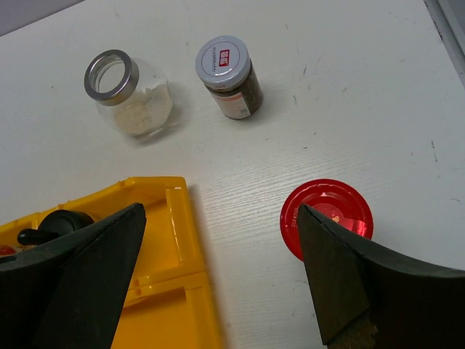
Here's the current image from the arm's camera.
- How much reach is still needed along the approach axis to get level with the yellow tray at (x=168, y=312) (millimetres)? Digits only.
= 13
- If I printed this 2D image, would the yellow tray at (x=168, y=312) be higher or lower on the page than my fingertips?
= lower
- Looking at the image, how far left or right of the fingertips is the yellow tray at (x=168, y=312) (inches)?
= left 3
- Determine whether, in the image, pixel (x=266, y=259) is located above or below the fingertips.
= below
